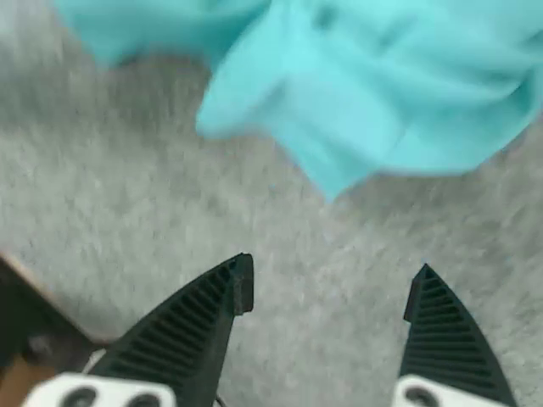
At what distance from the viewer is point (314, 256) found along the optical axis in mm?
216

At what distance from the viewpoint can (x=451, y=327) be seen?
0.092 meters

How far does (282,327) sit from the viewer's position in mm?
243

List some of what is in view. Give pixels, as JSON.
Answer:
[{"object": "teal shirt", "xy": [365, 84]}]

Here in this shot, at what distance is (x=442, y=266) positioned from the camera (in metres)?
0.218

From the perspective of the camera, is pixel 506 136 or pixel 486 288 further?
pixel 486 288

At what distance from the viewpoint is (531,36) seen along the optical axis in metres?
0.149

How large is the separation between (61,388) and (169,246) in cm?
14.7

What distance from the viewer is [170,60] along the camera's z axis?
16.8 centimetres

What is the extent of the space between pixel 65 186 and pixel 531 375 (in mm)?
317

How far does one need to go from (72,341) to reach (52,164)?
0.126m

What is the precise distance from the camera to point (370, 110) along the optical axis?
0.488ft

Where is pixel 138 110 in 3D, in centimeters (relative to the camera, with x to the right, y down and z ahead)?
(-6.6, -4.3, 17.9)

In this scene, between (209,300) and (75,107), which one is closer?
(209,300)

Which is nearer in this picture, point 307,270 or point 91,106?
point 91,106

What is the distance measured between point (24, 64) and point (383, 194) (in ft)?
0.584

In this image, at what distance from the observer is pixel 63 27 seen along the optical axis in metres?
0.162

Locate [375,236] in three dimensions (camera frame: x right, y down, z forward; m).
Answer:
(0.052, 0.018, 0.209)
